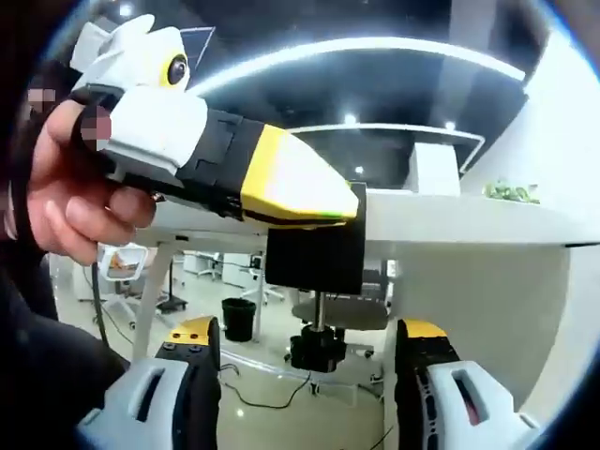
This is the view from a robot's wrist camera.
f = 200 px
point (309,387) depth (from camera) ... 76.5 cm
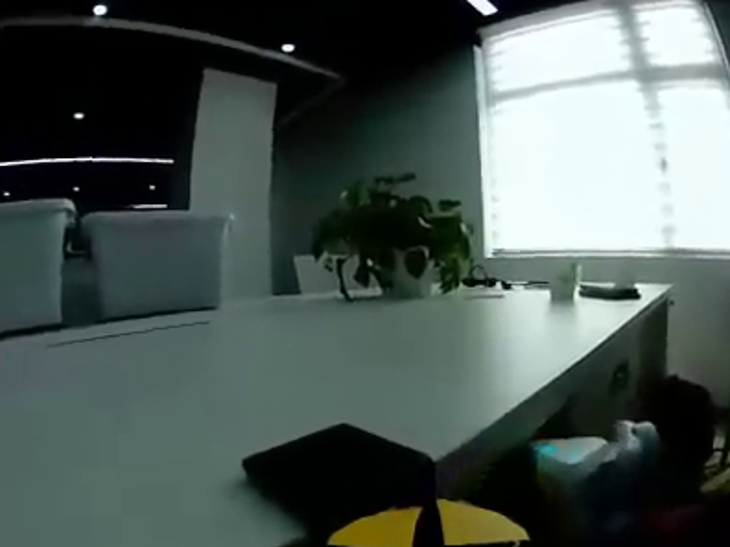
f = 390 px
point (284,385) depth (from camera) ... 25.5 cm
